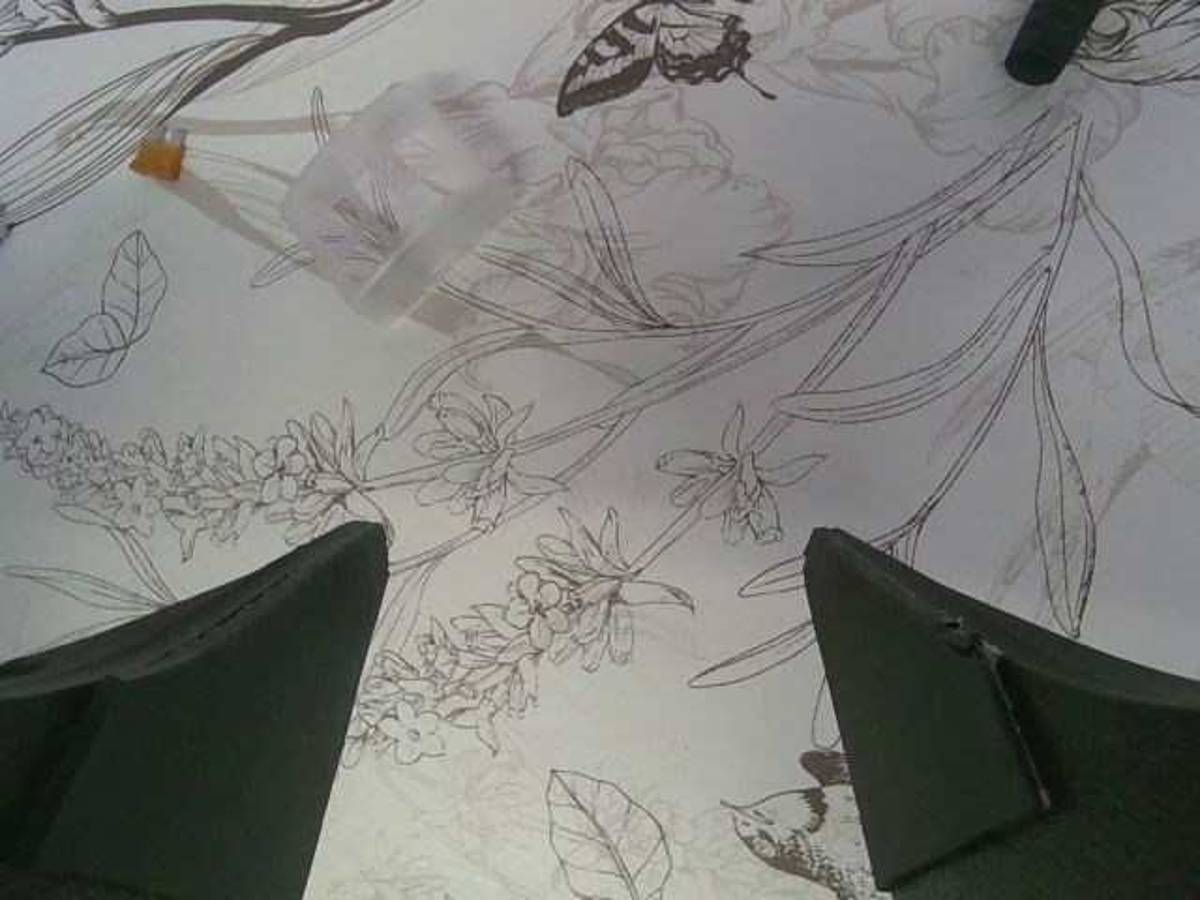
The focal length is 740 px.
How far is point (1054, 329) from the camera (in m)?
0.191
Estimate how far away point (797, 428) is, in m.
0.205
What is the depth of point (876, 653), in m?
0.112
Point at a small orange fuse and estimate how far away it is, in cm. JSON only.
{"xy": [158, 156], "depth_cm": 26.7}
